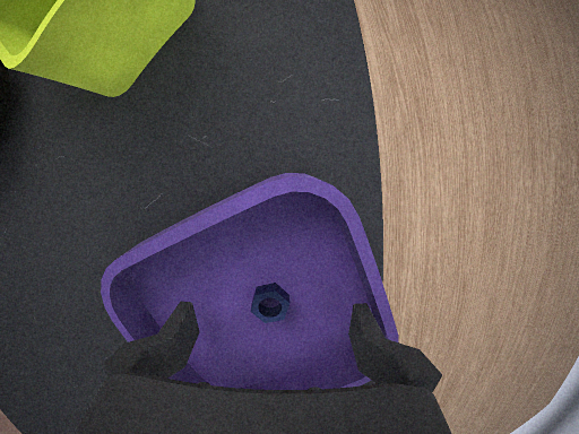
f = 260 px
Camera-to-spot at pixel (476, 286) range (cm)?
118.0cm, roughly.
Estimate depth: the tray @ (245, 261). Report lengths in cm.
Close to 13.8cm.
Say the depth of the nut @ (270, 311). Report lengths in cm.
The nut @ (270, 311) sits about 14.1cm away.
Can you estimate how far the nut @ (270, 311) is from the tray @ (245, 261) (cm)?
About 3.3cm, straight-line.
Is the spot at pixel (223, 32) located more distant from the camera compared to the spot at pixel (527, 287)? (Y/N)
N
